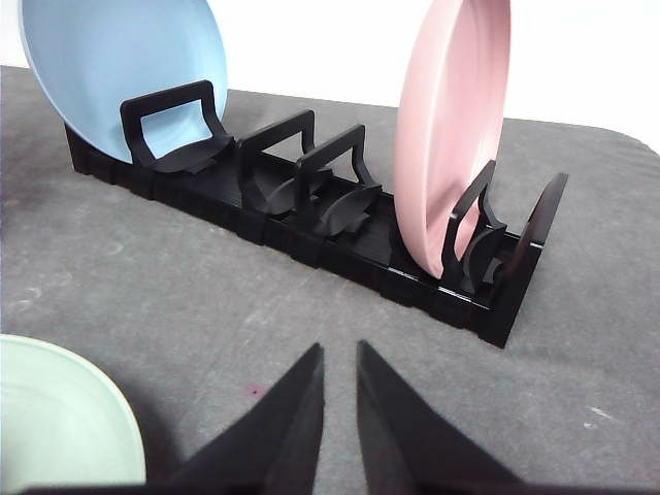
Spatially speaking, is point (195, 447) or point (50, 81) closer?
point (195, 447)

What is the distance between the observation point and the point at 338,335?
0.293 meters

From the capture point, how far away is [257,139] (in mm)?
354

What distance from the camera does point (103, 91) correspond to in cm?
40.2

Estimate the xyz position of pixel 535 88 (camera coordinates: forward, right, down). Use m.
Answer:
(0.675, 0.283, -0.227)

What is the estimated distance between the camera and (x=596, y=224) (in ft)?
1.475

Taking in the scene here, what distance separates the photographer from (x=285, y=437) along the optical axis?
68 mm

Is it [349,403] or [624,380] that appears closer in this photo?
[349,403]

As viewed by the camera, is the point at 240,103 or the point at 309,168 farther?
the point at 240,103

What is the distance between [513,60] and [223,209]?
0.495 m

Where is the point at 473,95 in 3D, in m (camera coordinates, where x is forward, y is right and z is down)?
(0.372, 0.107, -0.120)

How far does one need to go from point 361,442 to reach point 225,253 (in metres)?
0.273

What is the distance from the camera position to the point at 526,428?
0.822 feet

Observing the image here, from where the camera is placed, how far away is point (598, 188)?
521 mm

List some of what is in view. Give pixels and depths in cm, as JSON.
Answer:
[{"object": "rack", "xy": [309, 227], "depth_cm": 34.6}, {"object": "pink plate", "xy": [455, 135], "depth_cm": 37.2}]

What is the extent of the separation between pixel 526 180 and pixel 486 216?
7.02 inches

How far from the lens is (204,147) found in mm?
454

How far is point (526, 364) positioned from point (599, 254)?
0.568ft
